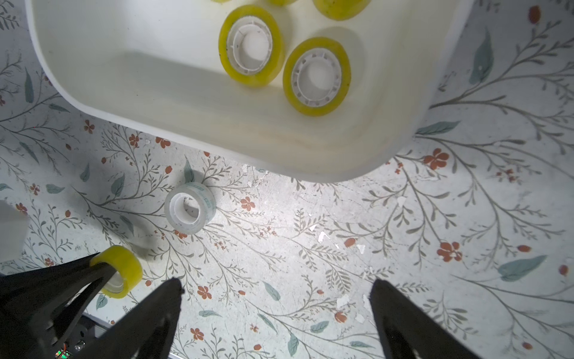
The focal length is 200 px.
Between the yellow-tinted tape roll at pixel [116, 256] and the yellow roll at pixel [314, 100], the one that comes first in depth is the yellow roll.
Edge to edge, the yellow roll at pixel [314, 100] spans 4.7 centimetres.
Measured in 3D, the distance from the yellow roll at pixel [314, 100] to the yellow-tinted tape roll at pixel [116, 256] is 23.9 centimetres.
